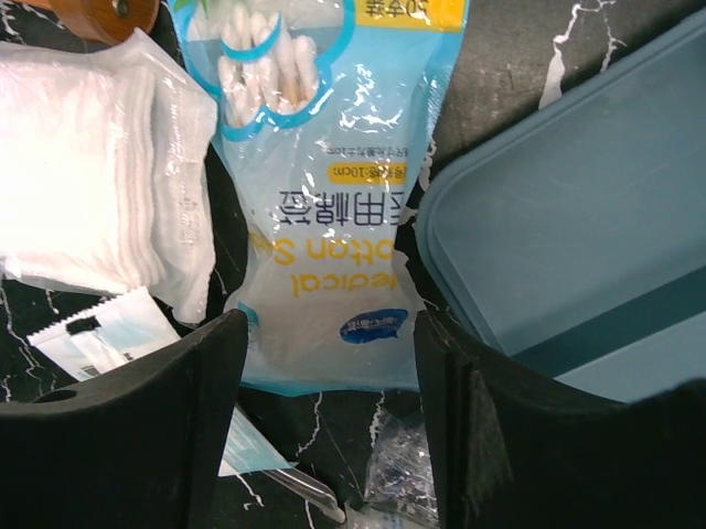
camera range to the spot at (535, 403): 7 centimetres
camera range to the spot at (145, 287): 15 centimetres
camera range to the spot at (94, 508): 6 centimetres
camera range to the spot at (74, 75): 14 centimetres
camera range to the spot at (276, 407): 19 centimetres
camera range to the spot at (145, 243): 15 centimetres
